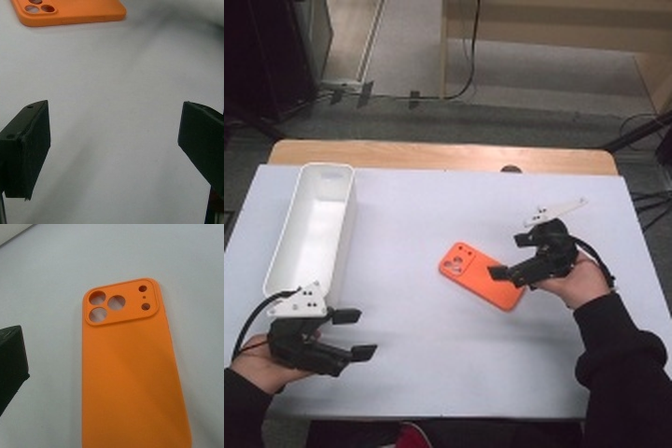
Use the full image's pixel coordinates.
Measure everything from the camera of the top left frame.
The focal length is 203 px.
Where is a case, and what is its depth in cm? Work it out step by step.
Location: (69, 11)
Opposite edges: (16, 13), (126, 13)
Size in the image = 126 - 16 = 110 px
Real size ≈ 14.9 cm
Distance = focal length × real size / size in the image = 203 × 14.9 / 110 = 27.5 cm
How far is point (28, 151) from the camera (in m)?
0.07
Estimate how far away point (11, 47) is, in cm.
21.5
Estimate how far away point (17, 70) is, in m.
0.20
